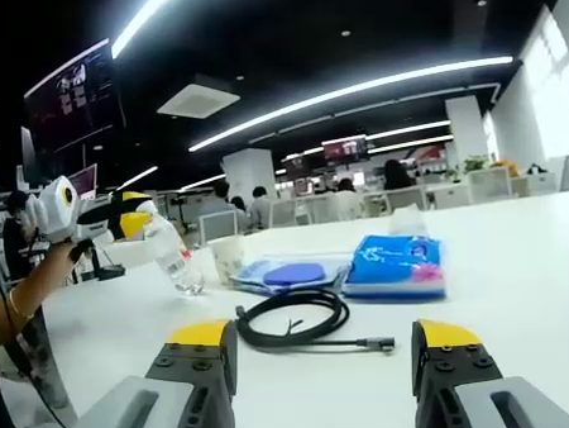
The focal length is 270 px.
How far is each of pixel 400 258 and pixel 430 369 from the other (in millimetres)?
257

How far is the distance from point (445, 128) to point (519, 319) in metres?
5.397

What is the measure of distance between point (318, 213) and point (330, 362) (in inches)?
109.40

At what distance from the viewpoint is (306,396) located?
0.164 meters

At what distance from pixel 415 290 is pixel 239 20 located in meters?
2.981

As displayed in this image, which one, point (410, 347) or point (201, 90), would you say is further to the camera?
point (201, 90)

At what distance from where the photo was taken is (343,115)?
4.959 metres

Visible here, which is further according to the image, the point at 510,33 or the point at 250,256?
the point at 510,33

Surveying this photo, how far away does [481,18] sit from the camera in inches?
75.59

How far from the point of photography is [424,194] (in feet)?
7.920

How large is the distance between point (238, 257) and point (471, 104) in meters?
5.354

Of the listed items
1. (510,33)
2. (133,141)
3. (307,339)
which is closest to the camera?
(307,339)

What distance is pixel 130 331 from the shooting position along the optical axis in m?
0.317

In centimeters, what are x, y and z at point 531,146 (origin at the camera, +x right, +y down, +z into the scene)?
(317.7, -86.8, 228.5)

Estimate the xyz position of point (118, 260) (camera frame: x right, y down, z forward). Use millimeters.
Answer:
(-1362, 379, 1853)

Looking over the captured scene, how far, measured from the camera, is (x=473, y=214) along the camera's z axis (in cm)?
75.6

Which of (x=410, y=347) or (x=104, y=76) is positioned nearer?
(x=410, y=347)

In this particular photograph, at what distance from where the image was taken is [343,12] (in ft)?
7.339

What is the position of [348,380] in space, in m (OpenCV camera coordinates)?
(0.045, 0.129, 0.174)

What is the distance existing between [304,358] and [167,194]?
5.304 metres

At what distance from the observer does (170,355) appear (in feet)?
0.258

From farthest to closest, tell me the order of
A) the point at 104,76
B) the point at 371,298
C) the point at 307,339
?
the point at 104,76 → the point at 371,298 → the point at 307,339

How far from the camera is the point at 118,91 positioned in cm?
78.6
